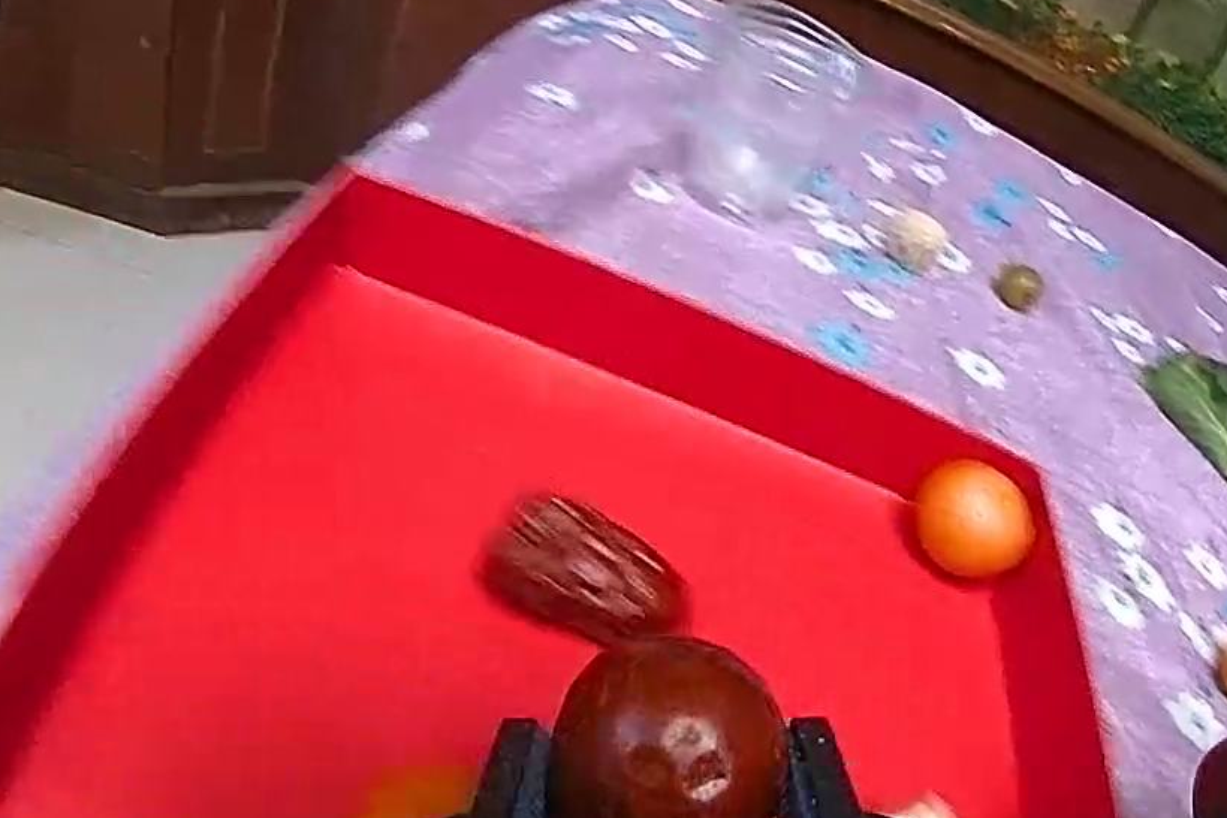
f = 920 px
The estimated width of the dark red date at pixel column 564, row 567 is 2.5 centimetres.
Tip to tip, the dark red date at pixel column 564, row 567 measures about 4.3 centimetres.
Comparing the red tray at pixel column 258, row 621 with the dark fruit at pixel column 665, row 736, the nearer to the camera is the dark fruit.
